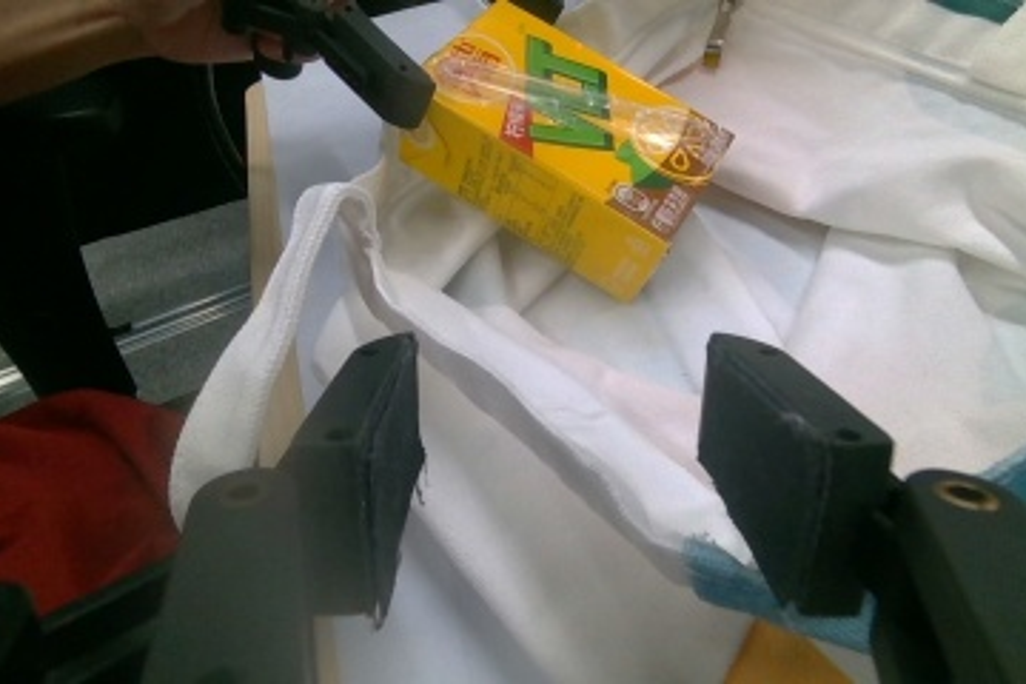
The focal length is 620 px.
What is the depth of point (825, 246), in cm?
23.0
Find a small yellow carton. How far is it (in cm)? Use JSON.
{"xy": [577, 152], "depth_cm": 21.0}
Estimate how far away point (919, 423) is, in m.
0.165
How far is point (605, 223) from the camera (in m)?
0.207
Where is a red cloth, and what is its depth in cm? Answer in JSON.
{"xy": [35, 488], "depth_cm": 27.6}
